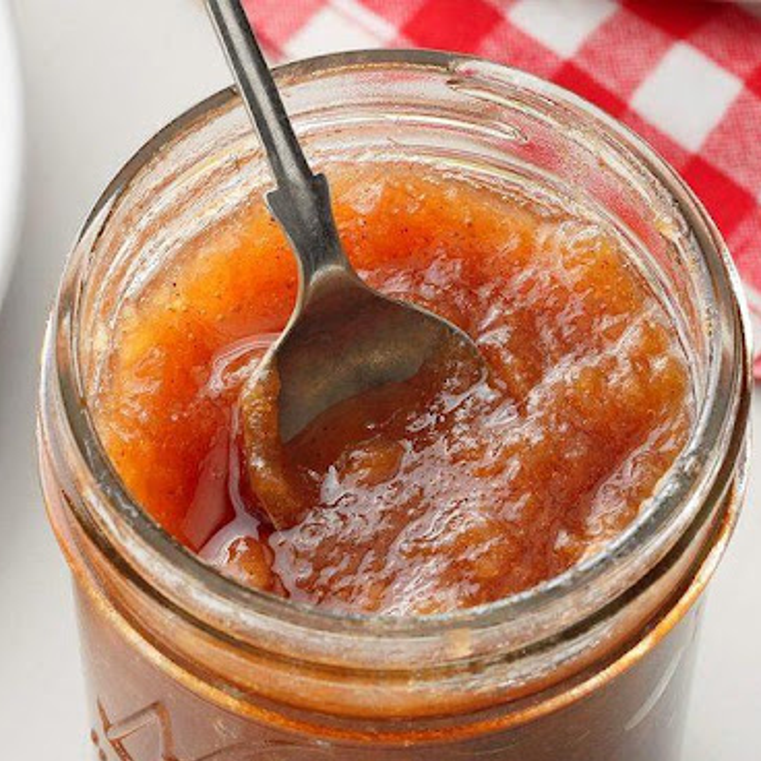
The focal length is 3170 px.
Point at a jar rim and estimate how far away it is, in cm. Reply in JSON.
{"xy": [532, 602], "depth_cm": 37.3}
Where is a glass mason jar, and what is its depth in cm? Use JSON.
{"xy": [396, 722], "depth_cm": 39.0}
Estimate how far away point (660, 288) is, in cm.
42.3
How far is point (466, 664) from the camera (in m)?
0.38
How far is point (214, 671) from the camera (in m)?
0.39
